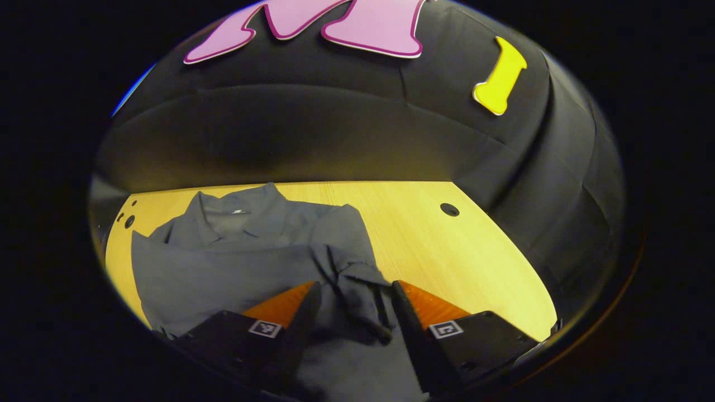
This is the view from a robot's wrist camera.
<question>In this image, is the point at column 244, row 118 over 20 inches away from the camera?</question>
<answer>No.</answer>
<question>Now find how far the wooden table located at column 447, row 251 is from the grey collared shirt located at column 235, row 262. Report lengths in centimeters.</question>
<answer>Roughly 33.4 centimeters.</answer>
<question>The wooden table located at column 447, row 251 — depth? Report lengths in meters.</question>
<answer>Roughly 0.269 meters.</answer>
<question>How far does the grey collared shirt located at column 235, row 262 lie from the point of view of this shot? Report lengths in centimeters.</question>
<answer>Roughly 19.8 centimeters.</answer>
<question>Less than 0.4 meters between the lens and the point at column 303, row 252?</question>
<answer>Yes.</answer>
